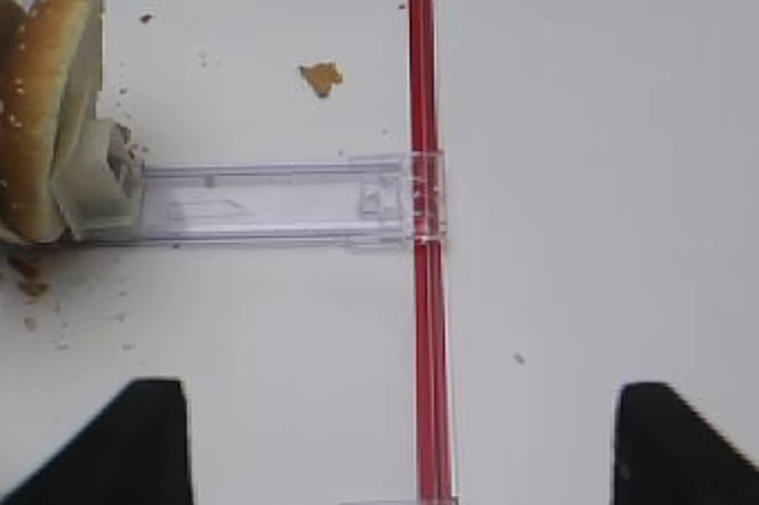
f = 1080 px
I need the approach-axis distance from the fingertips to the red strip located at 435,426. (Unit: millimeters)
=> approx. 201 mm
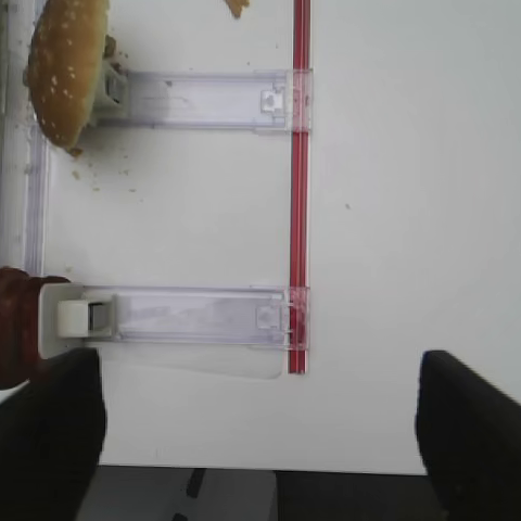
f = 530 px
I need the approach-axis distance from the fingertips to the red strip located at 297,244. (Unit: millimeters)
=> approx. 204 mm
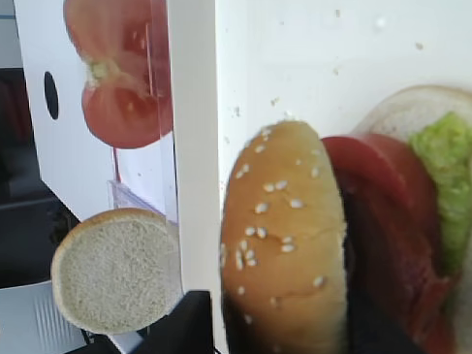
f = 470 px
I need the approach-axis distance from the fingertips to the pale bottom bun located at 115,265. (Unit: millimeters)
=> approx. 175 mm
